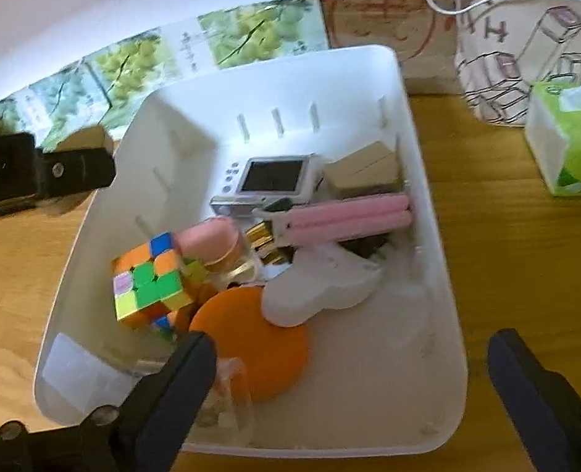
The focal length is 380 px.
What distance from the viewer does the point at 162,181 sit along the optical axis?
0.335 meters

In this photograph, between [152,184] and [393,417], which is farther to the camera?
[152,184]

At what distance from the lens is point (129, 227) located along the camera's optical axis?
290mm

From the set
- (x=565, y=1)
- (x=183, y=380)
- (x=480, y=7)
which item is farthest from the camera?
(x=480, y=7)

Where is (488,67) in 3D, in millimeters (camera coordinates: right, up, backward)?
(167, 147, -273)

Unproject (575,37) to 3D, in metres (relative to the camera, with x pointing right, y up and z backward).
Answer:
(0.201, 0.146, -0.189)

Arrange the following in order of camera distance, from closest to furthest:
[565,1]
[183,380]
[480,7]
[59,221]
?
1. [183,380]
2. [565,1]
3. [480,7]
4. [59,221]

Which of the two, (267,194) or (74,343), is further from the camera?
(267,194)

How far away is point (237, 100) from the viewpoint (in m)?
0.300

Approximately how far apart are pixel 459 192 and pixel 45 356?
0.330 metres

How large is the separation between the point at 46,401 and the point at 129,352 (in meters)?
0.093

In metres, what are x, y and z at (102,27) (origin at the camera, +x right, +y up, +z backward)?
(-0.249, 0.256, -0.387)

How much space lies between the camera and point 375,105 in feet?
0.954

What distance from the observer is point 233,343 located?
22.6 centimetres

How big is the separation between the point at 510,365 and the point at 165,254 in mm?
233

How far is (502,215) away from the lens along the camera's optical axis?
0.272 metres

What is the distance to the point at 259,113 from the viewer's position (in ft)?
1.013

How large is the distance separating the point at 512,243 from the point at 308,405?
0.631 feet

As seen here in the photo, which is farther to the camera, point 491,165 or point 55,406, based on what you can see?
point 491,165

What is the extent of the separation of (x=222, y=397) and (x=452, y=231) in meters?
0.206

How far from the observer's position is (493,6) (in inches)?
8.80

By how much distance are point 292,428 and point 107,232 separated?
191 mm

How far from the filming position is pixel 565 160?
0.763 feet
